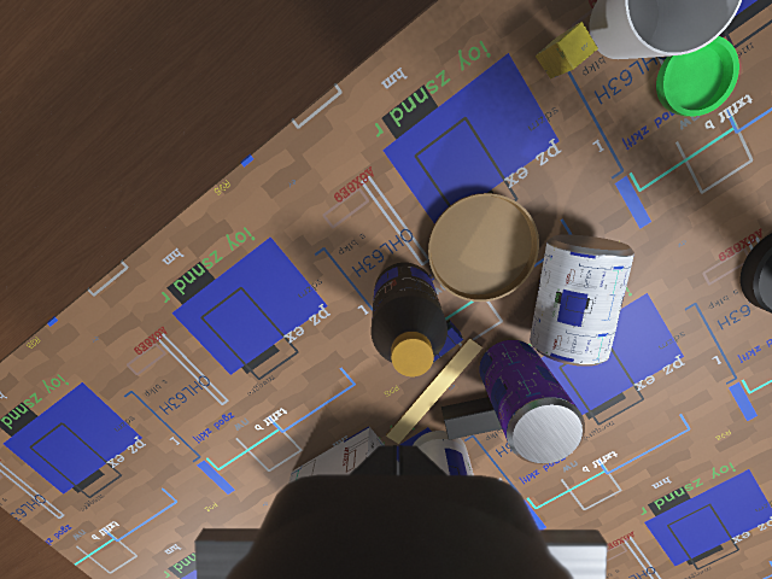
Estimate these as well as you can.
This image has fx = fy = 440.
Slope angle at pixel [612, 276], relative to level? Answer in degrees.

12 degrees.

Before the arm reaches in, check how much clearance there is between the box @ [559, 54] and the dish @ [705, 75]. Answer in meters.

0.08 meters.

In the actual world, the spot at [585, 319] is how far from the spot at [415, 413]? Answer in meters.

0.21 meters.

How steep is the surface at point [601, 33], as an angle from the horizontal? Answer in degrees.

82 degrees.

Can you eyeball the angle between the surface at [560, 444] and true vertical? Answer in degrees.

90 degrees.

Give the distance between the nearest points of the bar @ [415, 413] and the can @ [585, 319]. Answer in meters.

0.05 meters.

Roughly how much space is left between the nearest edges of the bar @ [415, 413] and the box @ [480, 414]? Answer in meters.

0.01 meters.

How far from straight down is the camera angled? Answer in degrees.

18 degrees.

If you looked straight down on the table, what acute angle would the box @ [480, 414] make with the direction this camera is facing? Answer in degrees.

76 degrees.

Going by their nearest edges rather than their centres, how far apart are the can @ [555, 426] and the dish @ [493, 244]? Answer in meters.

0.05 meters.

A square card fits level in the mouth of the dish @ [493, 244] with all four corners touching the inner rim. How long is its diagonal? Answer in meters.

0.10 meters.

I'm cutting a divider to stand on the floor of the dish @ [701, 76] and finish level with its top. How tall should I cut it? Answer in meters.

0.01 meters.

